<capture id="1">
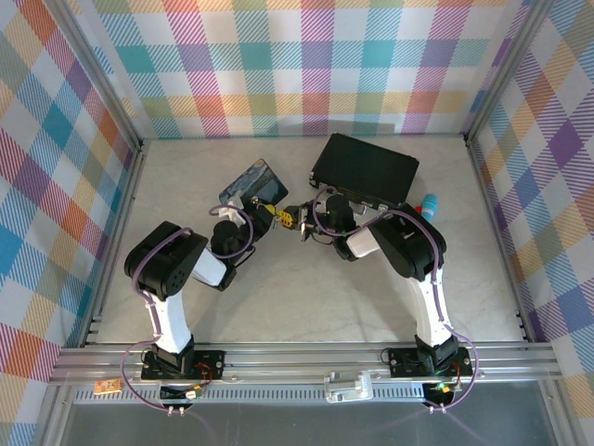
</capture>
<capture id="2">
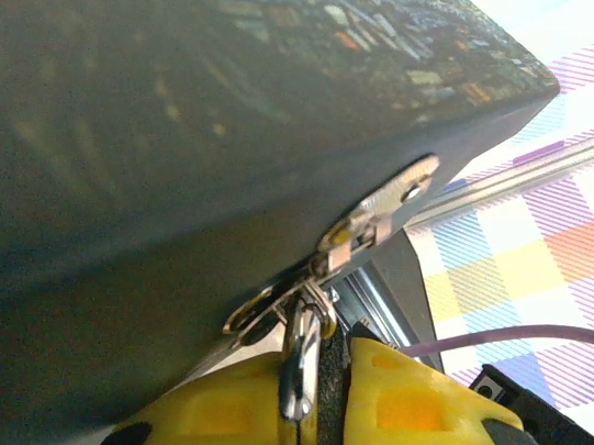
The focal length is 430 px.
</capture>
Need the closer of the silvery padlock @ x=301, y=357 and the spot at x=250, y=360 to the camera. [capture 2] silvery padlock @ x=301, y=357
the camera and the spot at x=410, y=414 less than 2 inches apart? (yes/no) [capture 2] no
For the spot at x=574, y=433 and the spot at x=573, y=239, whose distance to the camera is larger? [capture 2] spot at x=573, y=239
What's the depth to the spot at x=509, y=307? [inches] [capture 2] 28.9
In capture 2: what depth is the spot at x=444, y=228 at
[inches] 33.2
